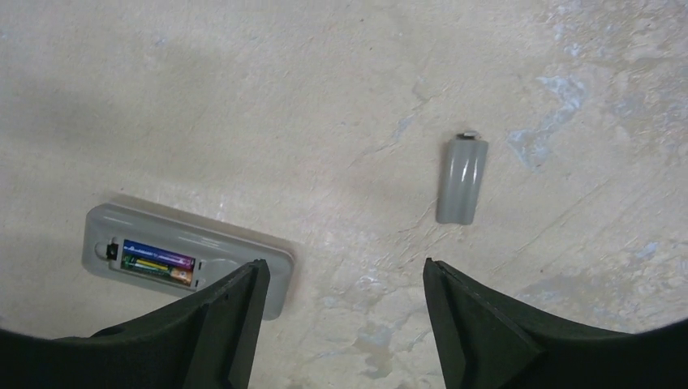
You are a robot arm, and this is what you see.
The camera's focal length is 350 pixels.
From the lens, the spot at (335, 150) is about 221 millimetres away.
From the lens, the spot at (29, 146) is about 220 millimetres away.
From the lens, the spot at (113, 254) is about 217 millimetres away.
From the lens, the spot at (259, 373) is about 264 millimetres away.
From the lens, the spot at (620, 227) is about 233 millimetres away.
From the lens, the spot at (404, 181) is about 226 millimetres away.
